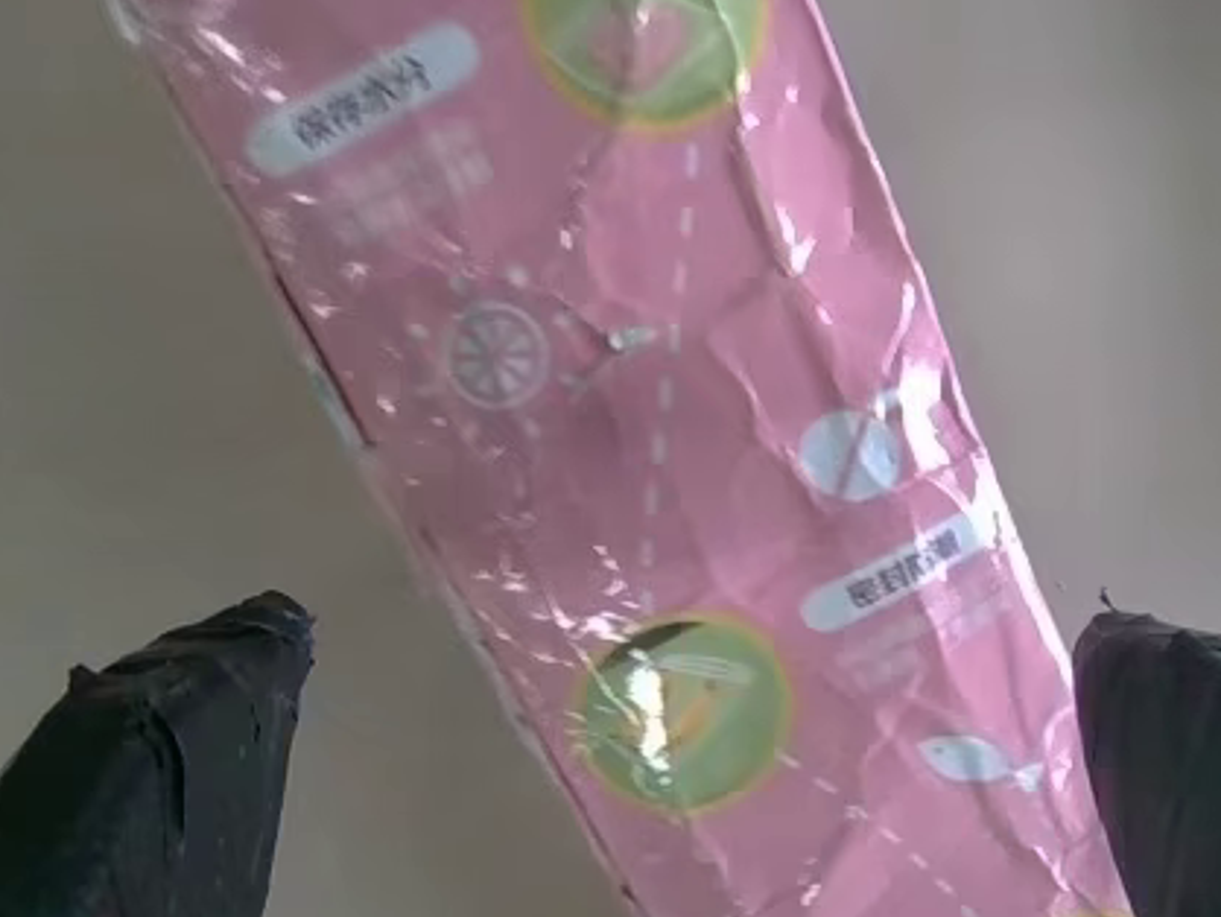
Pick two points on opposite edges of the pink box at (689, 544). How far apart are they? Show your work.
Real size ≈ 5.8 cm
Edge pixels: (475, 632), (972, 429)
Apparent size = √((972 - 475)² + (632 - 429)²) = 537 px
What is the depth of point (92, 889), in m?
0.06
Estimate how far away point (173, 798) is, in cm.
7.2
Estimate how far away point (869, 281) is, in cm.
11.6
